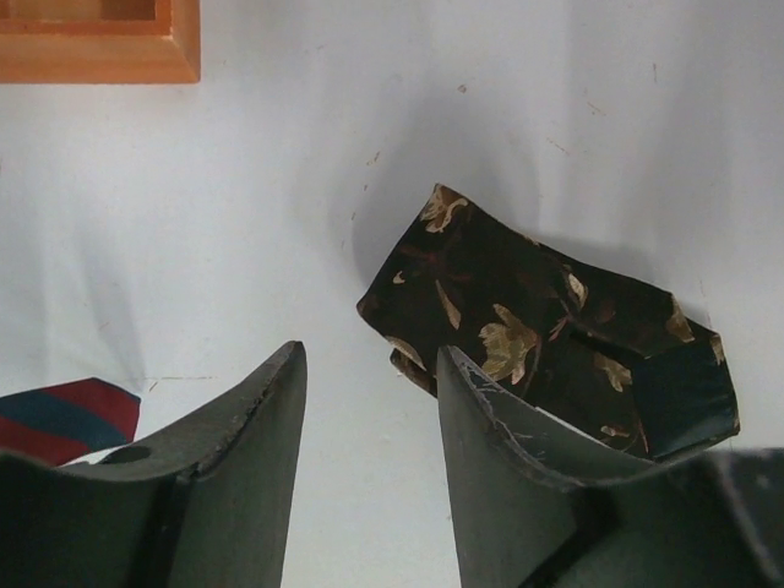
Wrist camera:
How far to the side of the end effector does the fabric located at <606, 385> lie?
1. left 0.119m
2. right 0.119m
2.
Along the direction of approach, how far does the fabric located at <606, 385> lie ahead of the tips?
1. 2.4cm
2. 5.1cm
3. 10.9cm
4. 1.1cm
2.
